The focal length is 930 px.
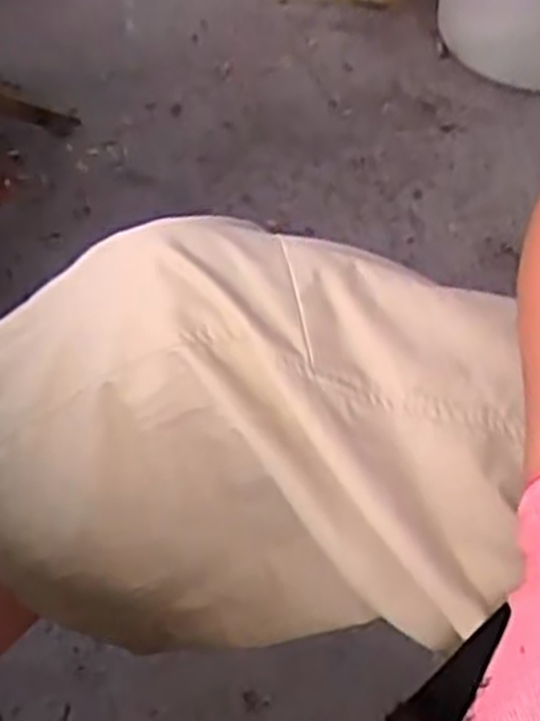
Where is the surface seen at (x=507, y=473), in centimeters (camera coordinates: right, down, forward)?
(12.2, 5.8, 47.2)

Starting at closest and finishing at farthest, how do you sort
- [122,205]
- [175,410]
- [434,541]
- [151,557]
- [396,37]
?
[434,541] → [175,410] → [151,557] → [122,205] → [396,37]

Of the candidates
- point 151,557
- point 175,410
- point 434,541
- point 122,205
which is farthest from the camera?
point 122,205

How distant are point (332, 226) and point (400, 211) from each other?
97mm

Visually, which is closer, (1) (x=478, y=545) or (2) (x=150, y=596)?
(1) (x=478, y=545)

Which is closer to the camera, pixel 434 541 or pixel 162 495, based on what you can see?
pixel 434 541

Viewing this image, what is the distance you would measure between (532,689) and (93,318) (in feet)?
1.097

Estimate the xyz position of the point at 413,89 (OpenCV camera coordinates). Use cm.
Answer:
(21.6, -40.8, 138.6)

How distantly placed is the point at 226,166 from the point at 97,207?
181 millimetres

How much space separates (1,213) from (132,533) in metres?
0.753

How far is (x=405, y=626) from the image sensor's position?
19.71 inches

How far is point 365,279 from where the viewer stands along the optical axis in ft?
1.656

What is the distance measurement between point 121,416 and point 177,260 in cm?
9.2

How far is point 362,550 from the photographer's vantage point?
0.506 meters

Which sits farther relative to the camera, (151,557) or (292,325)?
(151,557)

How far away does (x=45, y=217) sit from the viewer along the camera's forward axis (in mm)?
1213

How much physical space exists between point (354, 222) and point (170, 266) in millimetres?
765

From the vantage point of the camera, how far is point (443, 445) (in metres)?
0.480

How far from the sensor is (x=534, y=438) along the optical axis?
1.132 ft

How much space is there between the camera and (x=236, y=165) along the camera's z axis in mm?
1276

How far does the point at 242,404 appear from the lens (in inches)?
19.57

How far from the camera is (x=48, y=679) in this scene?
889mm

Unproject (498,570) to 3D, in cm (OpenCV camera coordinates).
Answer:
(11.2, 10.3, 45.4)
